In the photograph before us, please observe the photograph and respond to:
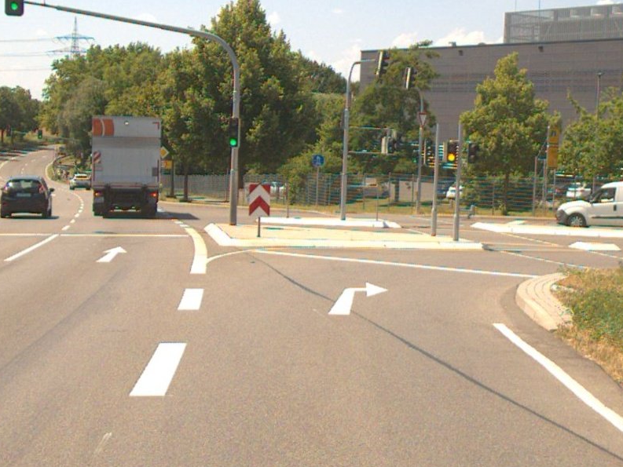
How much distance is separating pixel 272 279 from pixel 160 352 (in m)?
8.54

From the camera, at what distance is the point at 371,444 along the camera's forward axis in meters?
7.41

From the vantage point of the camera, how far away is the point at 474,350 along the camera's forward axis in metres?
11.7

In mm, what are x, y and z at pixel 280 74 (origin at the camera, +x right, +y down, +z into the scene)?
(-1726, -8428, 70495)

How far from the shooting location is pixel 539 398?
918 centimetres

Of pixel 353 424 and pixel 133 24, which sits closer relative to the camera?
pixel 353 424

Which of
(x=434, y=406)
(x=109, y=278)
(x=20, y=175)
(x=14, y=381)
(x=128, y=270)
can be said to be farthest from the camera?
(x=20, y=175)

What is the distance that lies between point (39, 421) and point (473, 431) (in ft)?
8.96

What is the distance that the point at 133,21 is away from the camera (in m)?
36.7

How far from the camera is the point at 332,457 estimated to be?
7086 millimetres

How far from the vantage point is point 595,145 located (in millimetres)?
66290

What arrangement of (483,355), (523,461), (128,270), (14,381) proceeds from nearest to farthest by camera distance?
(523,461), (14,381), (483,355), (128,270)

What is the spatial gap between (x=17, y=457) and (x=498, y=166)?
55.2 meters

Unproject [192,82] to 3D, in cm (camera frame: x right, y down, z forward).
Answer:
(-667, -806, 7115)

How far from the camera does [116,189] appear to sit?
46752mm

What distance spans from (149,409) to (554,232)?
122 feet

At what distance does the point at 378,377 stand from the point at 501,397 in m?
1.15

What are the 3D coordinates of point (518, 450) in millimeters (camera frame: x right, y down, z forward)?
(1193, 1197, 7335)

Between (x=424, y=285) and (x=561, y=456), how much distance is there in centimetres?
1198

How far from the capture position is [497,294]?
691 inches

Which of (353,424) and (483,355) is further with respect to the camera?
(483,355)

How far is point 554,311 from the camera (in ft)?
46.7

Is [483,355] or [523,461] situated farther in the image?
[483,355]
